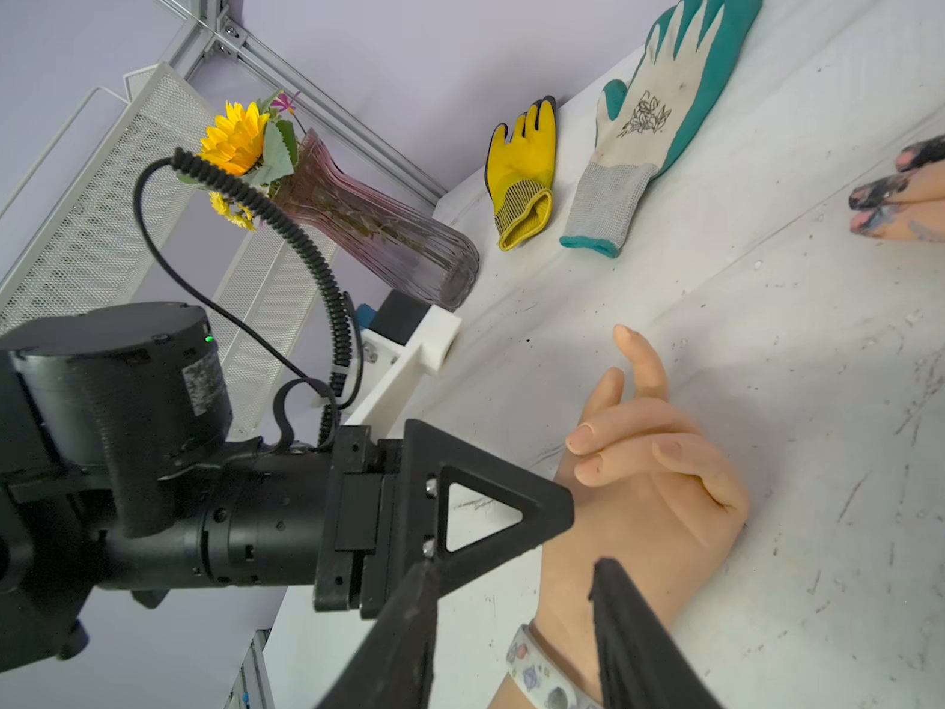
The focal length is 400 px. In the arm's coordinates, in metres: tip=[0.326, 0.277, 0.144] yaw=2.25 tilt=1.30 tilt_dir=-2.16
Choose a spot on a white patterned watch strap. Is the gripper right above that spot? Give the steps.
White patterned watch strap: pixel (551, 692)
Going straight down, the gripper lands at: (748, 641)
Offset right in the image ≈ -0.070 m
Offset up in the image ≈ -0.015 m
Image right, in the arm's axes = (cos(yaw), sin(yaw)) = (cos(2.25), sin(2.25)) = (-0.628, 0.778)
Image up, in the arm's axes = (-sin(yaw), cos(yaw)) = (-0.778, -0.628)
Move = offset right * image right + offset up * image up = -0.070 * (-0.628, 0.778) + (-0.015) * (-0.778, -0.628) = (0.056, -0.045) m
Target = tip + move = (0.326, 0.277) + (0.056, -0.045) = (0.382, 0.232) m
Length of the move = sqrt(0.056^2 + (-0.045)^2) = 0.072 m
Lined up (within 0.02 m)? 0.072 >= 0.02, so no
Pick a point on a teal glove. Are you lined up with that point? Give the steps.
Teal glove: pixel (647, 128)
Going straight down, the gripper lands at: (748, 641)
Offset right in the image ≈ 0.047 m (measured parallel to the ground, though from here the point appears left of the landing spot)
Offset up in the image ≈ 0.312 m
Image right, in the arm's axes = (cos(yaw), sin(yaw)) = (cos(2.25), sin(2.25)) = (-0.628, 0.778)
Image up, in the arm's axes = (-sin(yaw), cos(yaw)) = (-0.778, -0.628)
Move = offset right * image right + offset up * image up = 0.047 * (-0.628, 0.778) + 0.312 * (-0.778, -0.628) = (-0.272, -0.159) m
Target = tip + move = (0.326, 0.277) + (-0.272, -0.159) = (0.054, 0.118) m
Length of the move = sqrt((-0.272)^2 + (-0.159)^2) = 0.315 m
Lined up (within 0.02 m)? 0.315 >= 0.02, so no
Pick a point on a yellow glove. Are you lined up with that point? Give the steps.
Yellow glove: pixel (519, 166)
Going straight down, the gripper lands at: (748, 641)
Offset right in the image ≈ -0.083 m
Offset up in the image ≈ 0.426 m
Image right, in the arm's axes = (cos(yaw), sin(yaw)) = (cos(2.25), sin(2.25)) = (-0.628, 0.778)
Image up, in the arm's axes = (-sin(yaw), cos(yaw)) = (-0.778, -0.628)
Move = offset right * image right + offset up * image up = -0.083 * (-0.628, 0.778) + 0.426 * (-0.778, -0.628) = (-0.279, -0.332) m
Target = tip + move = (0.326, 0.277) + (-0.279, -0.332) = (0.047, -0.055) m
Length of the move = sqrt((-0.279)^2 + (-0.332)^2) = 0.434 m
Lined up (within 0.02 m)? 0.434 >= 0.02, so no
